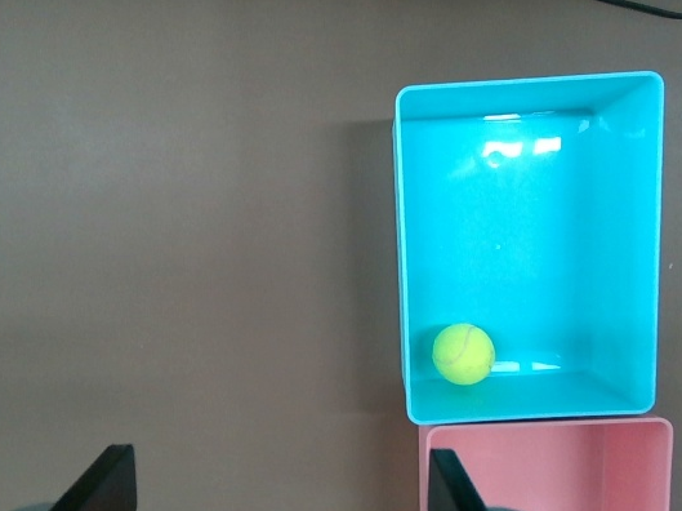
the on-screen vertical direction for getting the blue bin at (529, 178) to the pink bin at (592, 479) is down
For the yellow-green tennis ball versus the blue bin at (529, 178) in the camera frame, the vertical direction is down.
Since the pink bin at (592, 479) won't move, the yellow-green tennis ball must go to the right in the image to meet it.
